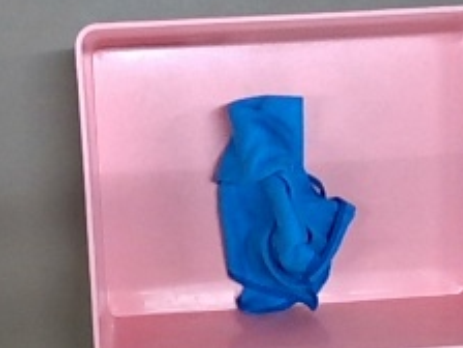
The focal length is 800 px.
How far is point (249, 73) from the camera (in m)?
0.622
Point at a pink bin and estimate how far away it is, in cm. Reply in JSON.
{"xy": [426, 100], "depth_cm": 62.7}
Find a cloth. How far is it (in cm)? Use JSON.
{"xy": [284, 228], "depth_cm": 57.2}
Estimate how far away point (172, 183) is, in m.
0.633
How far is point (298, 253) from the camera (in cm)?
57.6
